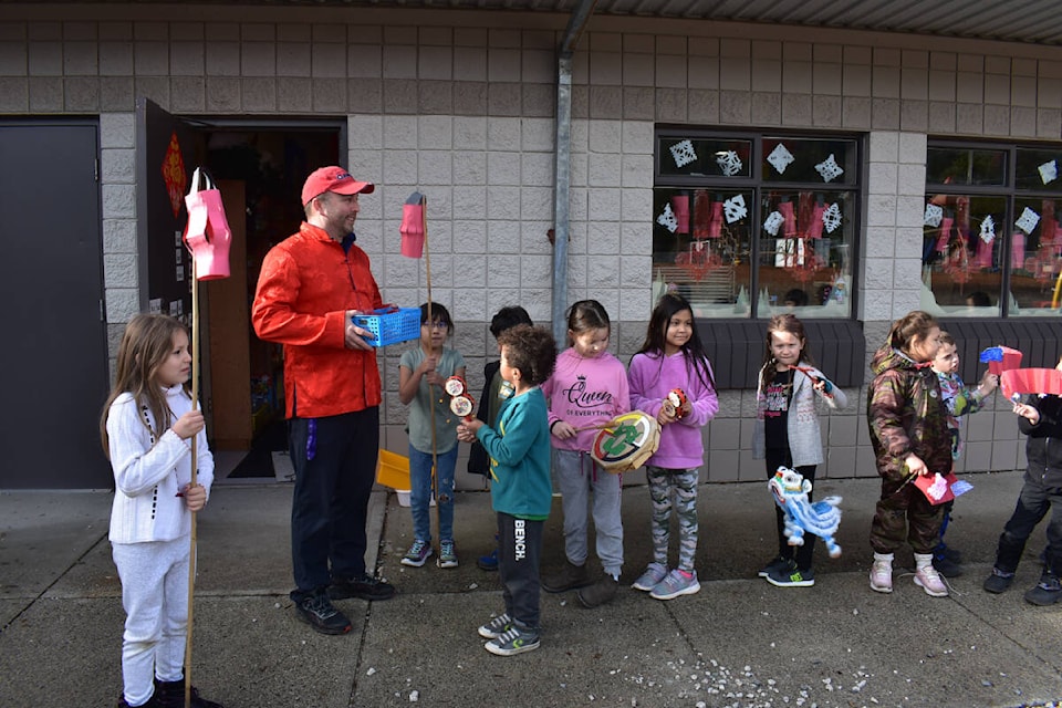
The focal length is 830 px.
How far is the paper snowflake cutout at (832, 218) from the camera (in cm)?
657.0
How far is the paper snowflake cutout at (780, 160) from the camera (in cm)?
641.4
